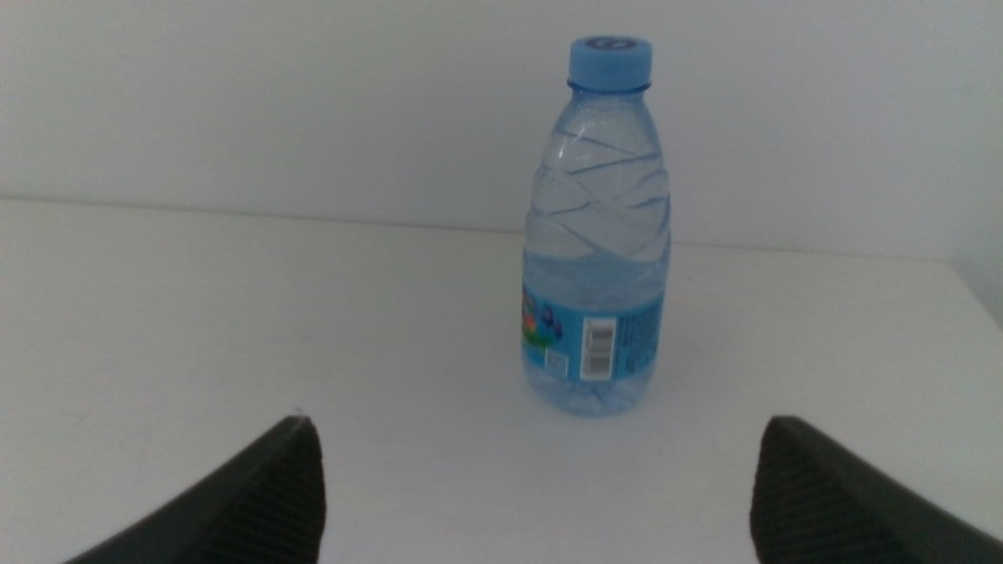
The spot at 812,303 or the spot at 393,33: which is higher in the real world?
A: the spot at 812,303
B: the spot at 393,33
B
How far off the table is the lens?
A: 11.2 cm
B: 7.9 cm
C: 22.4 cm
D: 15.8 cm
C
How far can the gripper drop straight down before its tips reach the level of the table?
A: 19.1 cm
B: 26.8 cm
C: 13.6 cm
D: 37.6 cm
C
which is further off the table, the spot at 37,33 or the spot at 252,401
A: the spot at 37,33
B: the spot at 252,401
A
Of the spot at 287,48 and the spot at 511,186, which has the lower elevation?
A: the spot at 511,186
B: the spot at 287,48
A
